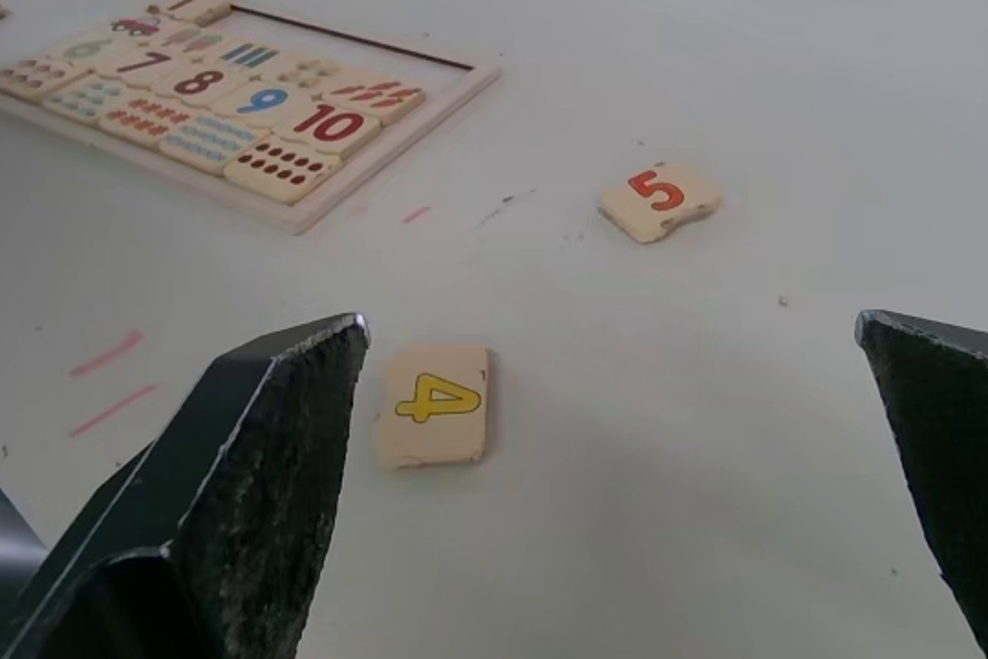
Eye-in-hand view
Prompt: Give me the depth of the puzzle board located at [147, 110]. Use inches.
Response: 11.3 inches.

Prompt: What's the distance to the number tile located at [430, 423] from the camera position? Use inches.
Response: 6.8 inches.

Prompt: How broad is the number tile located at [430, 423]? Use inches.
Response: 1.0 inches.

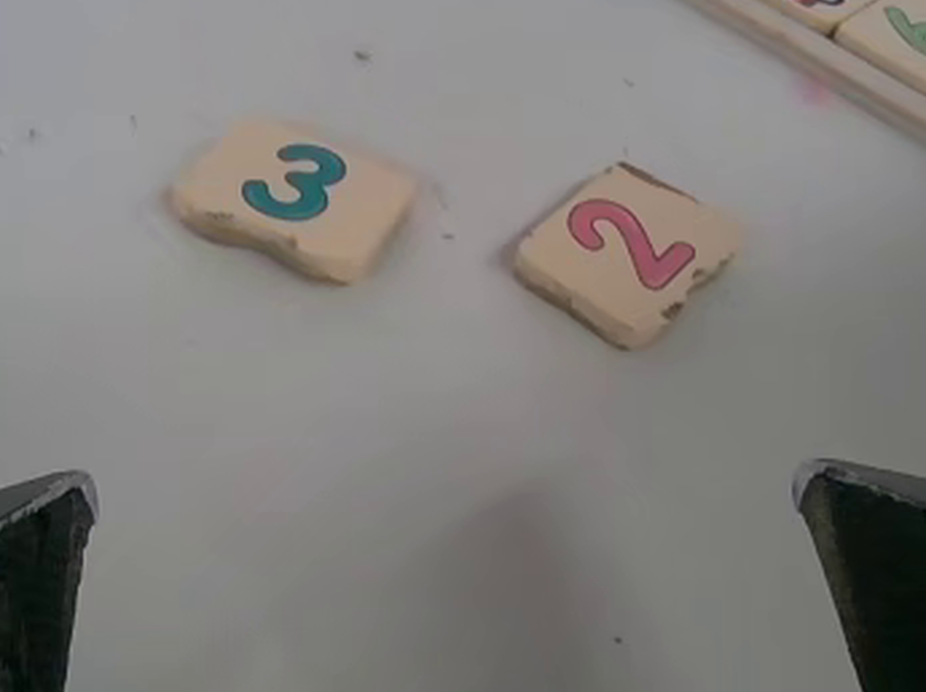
Prompt: Give me the depth of the number tile located at [634, 245]. Use inches.
Response: 6.9 inches.

